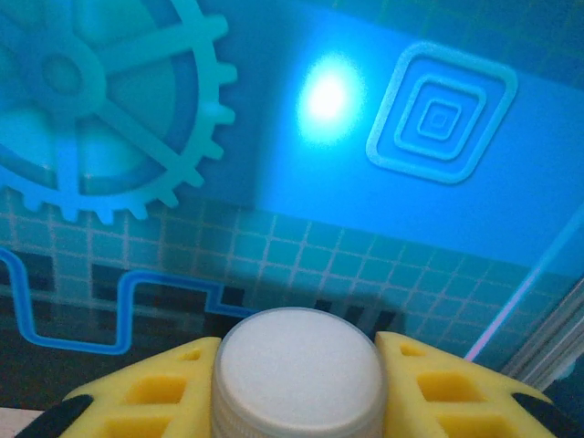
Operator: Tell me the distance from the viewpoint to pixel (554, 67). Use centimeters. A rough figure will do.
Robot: 31 cm
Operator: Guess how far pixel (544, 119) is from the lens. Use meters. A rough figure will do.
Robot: 0.33 m
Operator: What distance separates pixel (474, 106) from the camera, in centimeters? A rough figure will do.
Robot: 32 cm
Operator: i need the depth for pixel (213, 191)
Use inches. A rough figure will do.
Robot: 14 in
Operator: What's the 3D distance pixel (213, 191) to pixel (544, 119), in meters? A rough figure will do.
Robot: 0.32 m
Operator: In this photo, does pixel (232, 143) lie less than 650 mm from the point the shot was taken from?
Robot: yes
